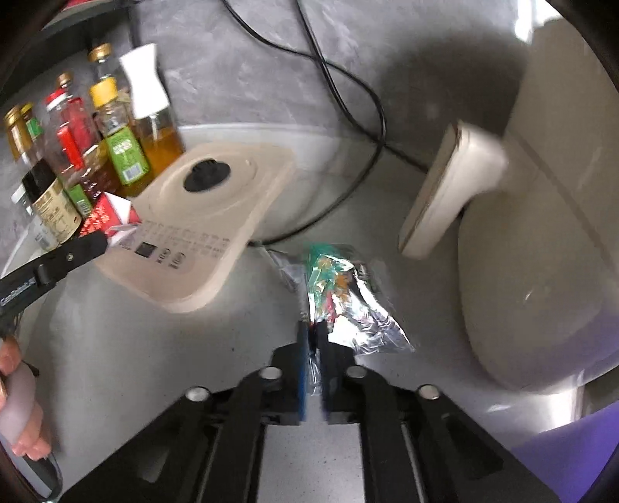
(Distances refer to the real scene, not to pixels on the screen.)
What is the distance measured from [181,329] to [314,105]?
26.7 cm

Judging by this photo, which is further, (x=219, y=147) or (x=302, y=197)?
(x=219, y=147)

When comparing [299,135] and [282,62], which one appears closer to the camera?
[282,62]

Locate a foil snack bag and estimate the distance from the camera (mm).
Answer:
(348, 298), 129 mm

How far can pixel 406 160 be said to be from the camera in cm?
23.2

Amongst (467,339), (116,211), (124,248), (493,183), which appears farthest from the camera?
(124,248)

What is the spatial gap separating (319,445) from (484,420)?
0.419 feet

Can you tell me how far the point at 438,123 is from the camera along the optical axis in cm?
19.7

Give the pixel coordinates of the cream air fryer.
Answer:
(542,252)

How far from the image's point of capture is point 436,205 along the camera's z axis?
130mm

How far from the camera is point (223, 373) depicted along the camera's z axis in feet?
0.480

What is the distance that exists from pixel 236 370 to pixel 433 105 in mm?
304

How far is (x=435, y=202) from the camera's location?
0.129m

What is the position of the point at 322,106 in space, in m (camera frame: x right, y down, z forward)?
(0.014, -0.182, 0.228)

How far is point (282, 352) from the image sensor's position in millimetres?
93

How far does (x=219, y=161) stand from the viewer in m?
0.254

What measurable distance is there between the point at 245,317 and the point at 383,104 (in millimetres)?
250

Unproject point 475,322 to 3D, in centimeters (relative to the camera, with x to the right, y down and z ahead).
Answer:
(12.2, 4.2, 14.1)

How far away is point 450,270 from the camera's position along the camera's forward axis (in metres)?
0.194
